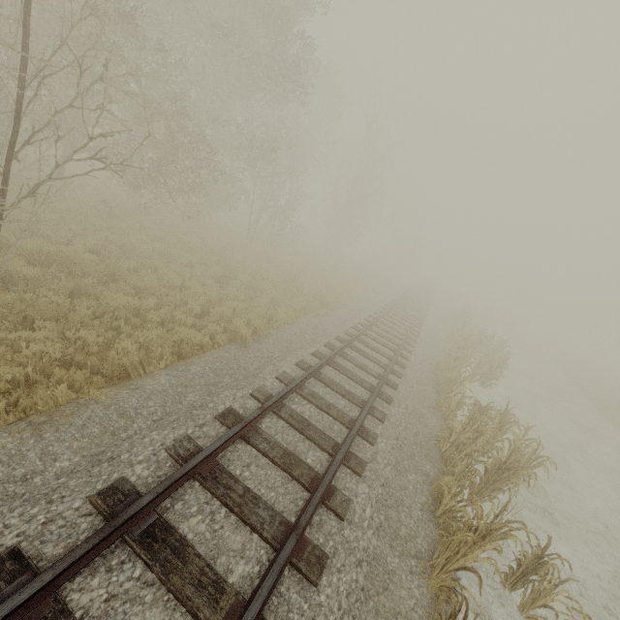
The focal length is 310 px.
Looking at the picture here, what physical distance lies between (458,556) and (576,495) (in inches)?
345

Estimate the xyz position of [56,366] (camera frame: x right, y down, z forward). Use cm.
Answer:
(-419, 94, 512)

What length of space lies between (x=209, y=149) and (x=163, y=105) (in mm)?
2382

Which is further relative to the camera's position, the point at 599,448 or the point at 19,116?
the point at 599,448

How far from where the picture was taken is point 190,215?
48.0ft

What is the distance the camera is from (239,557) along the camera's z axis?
11.3 ft

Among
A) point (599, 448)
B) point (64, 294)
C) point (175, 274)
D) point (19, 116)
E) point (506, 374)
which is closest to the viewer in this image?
point (19, 116)

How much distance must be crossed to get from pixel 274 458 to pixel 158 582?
81.8 inches

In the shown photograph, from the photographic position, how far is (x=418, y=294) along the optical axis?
29031mm

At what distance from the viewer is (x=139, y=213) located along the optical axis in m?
14.5

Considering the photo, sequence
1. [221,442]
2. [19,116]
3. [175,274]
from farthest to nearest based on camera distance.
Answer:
[175,274], [19,116], [221,442]

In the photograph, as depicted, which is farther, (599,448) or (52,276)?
(599,448)

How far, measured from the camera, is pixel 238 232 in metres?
22.2

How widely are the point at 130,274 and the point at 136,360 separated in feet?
17.5

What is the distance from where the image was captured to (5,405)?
14.2 feet

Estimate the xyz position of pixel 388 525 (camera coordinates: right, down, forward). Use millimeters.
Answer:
(1237, 3376, 4855)

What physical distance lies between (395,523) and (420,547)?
456mm

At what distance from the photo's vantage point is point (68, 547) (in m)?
2.93

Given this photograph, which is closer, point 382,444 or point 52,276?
point 382,444

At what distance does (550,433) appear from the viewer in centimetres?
1372

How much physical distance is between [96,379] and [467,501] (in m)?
6.73

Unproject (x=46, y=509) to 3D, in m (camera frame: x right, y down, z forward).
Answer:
(-2.67, 2.01, 3.13)

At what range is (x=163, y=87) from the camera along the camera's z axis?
1352 centimetres
